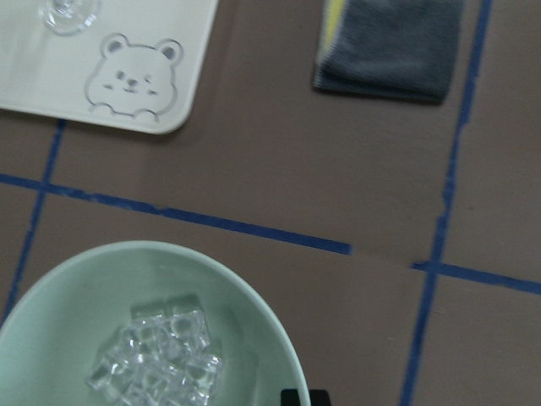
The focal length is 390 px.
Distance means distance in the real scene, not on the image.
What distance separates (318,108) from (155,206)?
183 mm

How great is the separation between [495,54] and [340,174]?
180 mm

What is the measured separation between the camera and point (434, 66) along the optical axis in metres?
0.356

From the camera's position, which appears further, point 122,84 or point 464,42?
point 122,84

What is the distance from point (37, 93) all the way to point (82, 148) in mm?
81

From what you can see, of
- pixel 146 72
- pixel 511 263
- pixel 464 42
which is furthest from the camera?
pixel 146 72

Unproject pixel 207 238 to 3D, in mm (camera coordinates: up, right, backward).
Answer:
(-34, -60, -369)

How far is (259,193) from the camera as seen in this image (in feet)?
1.206

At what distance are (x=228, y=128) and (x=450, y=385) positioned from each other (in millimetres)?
300

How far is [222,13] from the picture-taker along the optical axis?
0.396m

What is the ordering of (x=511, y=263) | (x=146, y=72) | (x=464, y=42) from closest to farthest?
(x=511, y=263), (x=464, y=42), (x=146, y=72)

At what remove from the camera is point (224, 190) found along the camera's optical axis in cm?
37.3

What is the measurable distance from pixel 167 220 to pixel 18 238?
0.159m

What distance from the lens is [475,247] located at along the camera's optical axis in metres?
0.337

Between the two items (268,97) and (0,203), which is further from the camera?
(0,203)

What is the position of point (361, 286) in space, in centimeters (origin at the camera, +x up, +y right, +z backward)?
(-7.5, 7.9, -34.5)

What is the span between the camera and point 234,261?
1.189ft

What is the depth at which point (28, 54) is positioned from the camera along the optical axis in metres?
0.419

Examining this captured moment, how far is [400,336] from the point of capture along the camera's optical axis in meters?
0.336

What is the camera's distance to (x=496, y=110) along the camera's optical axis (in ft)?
1.147

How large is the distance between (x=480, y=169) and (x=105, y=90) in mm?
368

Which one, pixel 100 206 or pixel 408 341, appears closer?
pixel 408 341

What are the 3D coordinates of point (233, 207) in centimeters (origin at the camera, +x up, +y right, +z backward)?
(-0.6, -3.6, -36.9)
